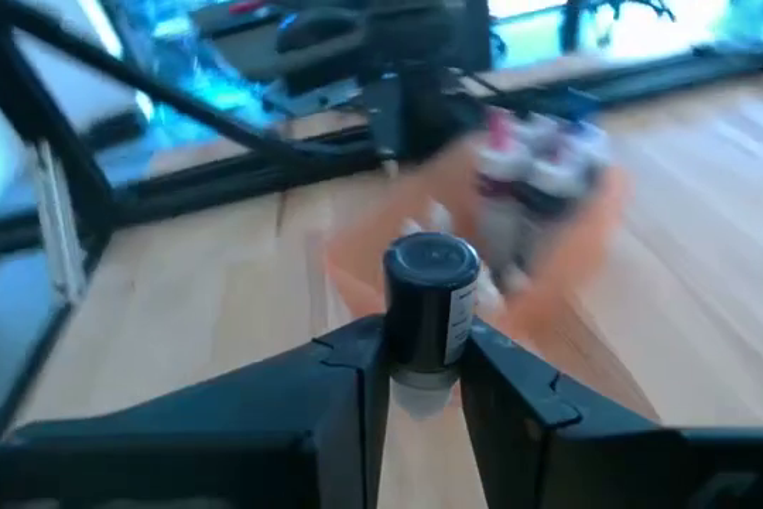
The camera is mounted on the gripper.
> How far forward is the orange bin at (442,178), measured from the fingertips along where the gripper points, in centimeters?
22.5 centimeters
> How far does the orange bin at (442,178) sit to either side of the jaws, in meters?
right: 0.029 meters
